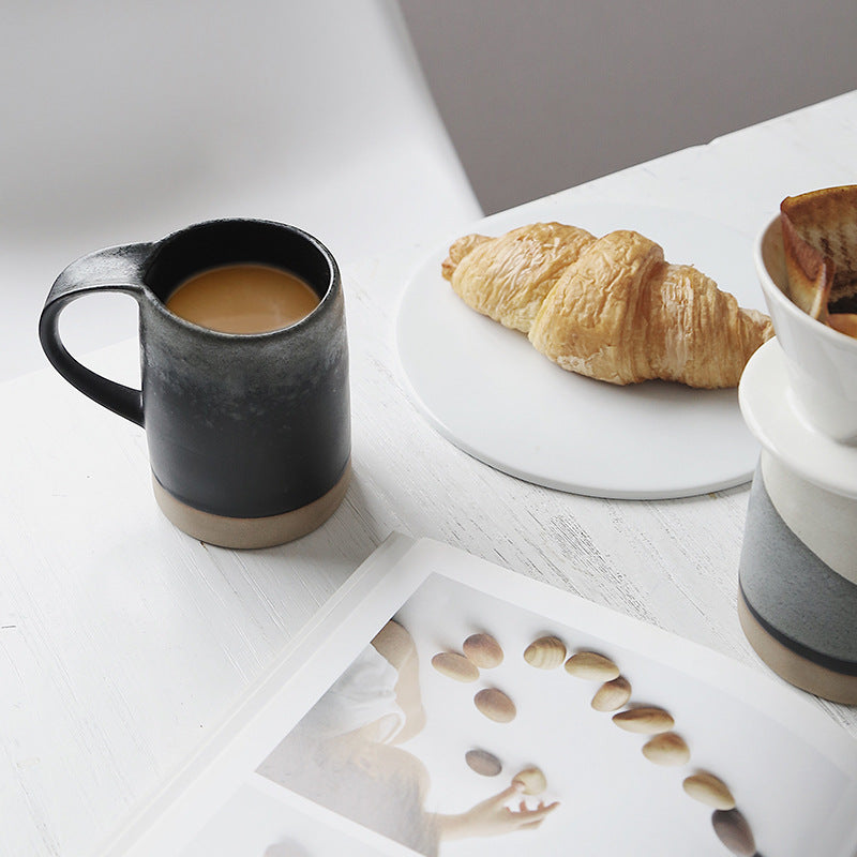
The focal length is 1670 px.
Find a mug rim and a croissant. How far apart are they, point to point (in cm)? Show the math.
Mug rim: at (259, 222), depth ≈ 70.8 cm
Croissant: at (609, 303), depth ≈ 80.1 cm
Offset in the image plane ≈ 16.1 cm
Depth offset = 80.1 − 70.8 = 9.3 cm
Distance = √(offset in the image plane² + depth offset²) = √(16.1² + 9.3²) = 18.6 cm
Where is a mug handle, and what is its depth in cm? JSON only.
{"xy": [77, 286], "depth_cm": 66.7}
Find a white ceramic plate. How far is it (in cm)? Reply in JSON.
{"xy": [567, 404], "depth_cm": 81.0}
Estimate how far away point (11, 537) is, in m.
0.743
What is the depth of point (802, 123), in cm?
104.4
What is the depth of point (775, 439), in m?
0.613
